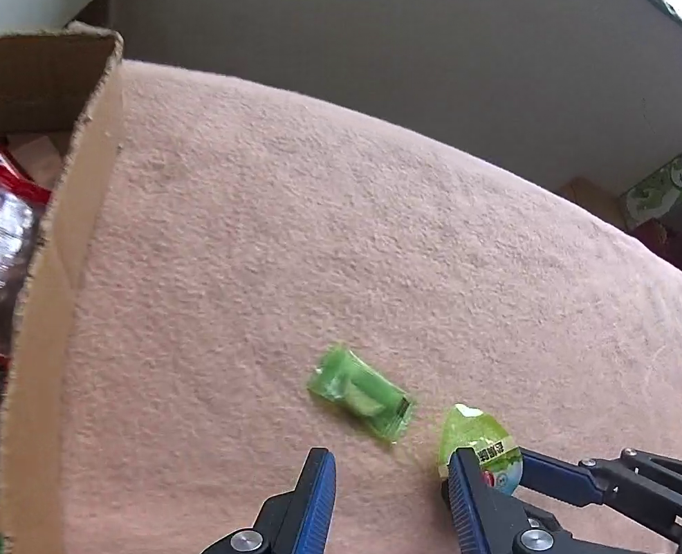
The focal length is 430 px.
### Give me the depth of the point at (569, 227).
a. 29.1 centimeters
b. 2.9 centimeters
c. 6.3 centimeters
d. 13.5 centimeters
a. 29.1 centimeters

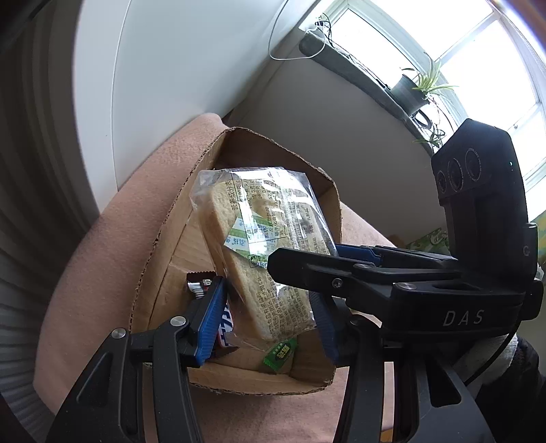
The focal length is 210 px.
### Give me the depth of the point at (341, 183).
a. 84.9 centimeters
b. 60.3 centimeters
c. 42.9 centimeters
a. 84.9 centimeters

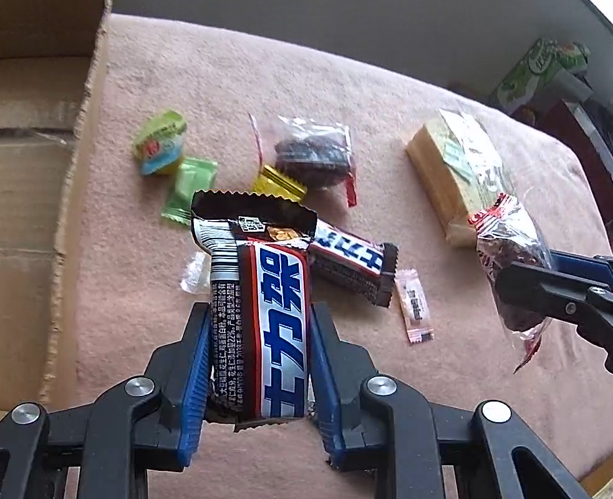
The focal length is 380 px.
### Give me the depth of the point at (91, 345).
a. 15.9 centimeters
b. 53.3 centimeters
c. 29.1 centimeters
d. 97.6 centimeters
a. 15.9 centimeters

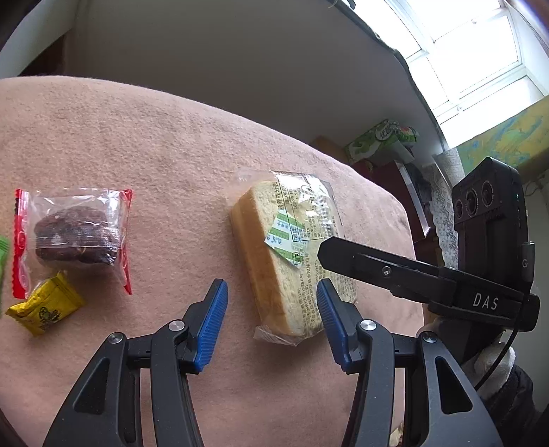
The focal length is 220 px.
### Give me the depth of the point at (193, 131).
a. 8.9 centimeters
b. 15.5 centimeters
b. 15.5 centimeters

